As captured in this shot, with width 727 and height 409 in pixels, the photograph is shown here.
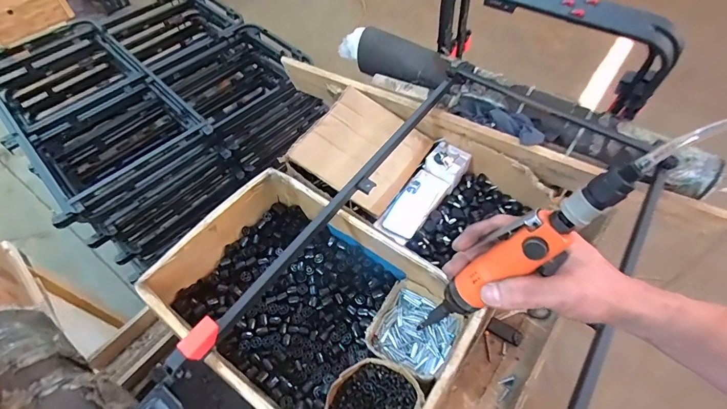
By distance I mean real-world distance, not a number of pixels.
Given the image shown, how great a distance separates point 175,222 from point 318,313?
97.0 cm

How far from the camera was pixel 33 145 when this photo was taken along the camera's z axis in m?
1.300

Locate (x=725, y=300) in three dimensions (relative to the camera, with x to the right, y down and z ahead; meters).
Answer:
(1.398, 0.371, 1.424)

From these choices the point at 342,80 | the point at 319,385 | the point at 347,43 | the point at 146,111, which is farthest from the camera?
the point at 146,111

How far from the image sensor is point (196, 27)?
2.072 metres

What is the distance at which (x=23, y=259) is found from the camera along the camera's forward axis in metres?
0.918

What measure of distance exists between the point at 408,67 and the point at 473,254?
762 millimetres

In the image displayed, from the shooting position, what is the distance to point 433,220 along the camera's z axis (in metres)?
0.858

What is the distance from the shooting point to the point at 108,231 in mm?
1206

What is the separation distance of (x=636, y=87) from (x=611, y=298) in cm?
76.2

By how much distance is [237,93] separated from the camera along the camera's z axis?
1984mm

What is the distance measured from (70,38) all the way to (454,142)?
191.8 cm

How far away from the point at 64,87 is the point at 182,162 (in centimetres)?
102.1

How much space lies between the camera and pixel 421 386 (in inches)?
25.09

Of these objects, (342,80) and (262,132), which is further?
(262,132)

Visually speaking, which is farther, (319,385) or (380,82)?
(380,82)

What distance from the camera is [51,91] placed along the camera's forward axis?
1.720 metres

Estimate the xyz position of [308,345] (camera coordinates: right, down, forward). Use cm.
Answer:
(-10.9, 28.3, 74.0)

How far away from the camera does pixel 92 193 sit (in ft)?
3.836

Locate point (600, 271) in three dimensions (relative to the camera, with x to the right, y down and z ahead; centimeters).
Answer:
(20.7, 5.8, 32.2)

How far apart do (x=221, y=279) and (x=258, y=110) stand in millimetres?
1094

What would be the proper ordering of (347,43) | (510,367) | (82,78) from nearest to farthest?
(510,367), (347,43), (82,78)

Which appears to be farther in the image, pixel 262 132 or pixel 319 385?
pixel 262 132
